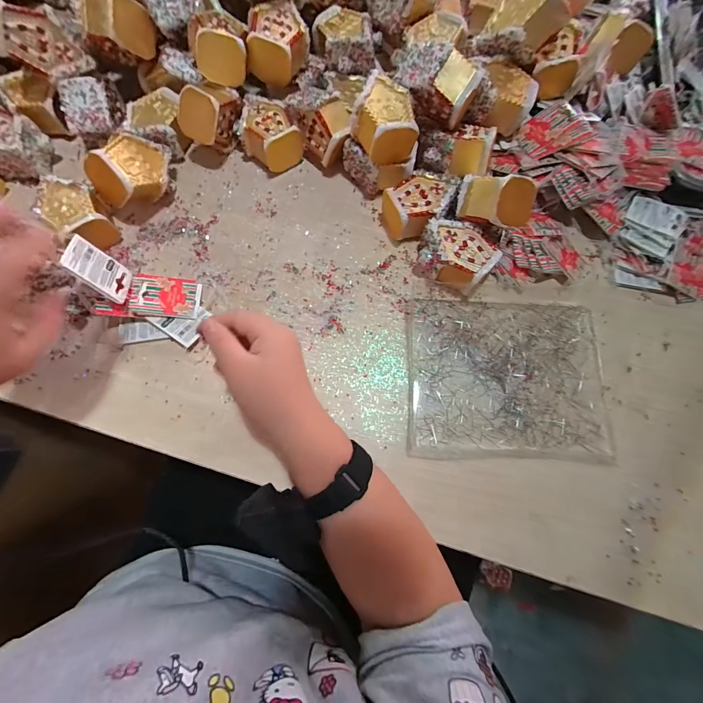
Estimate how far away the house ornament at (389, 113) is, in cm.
37.8
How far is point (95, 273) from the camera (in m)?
0.330
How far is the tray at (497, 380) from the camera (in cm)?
36.4
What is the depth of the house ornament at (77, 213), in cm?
38.4
